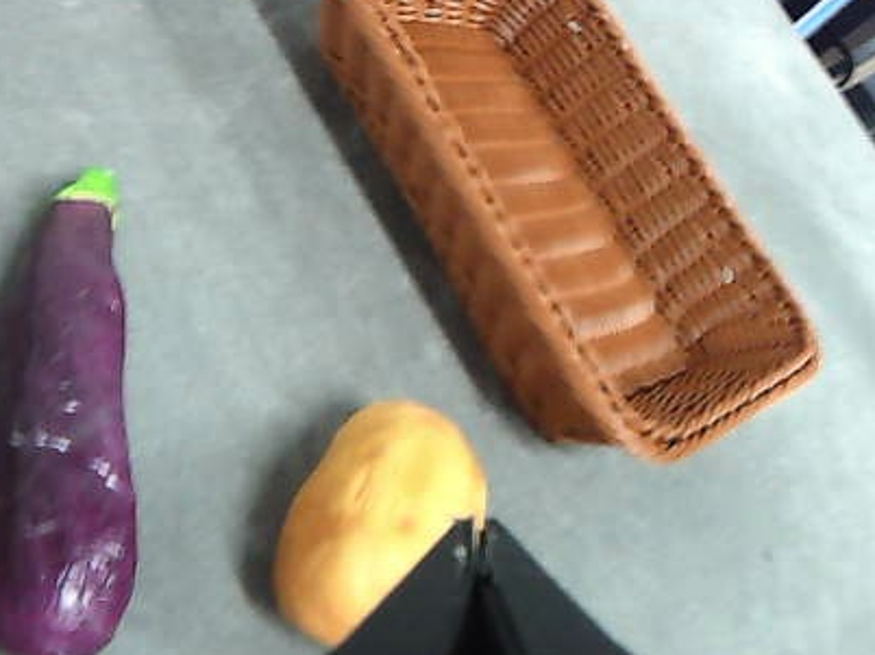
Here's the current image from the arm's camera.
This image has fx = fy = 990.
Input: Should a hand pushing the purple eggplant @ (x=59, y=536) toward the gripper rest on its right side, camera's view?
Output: No.
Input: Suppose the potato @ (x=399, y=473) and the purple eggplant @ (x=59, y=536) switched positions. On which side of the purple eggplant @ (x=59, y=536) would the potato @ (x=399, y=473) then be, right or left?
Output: Left.
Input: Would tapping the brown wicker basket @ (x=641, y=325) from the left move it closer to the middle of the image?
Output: No.
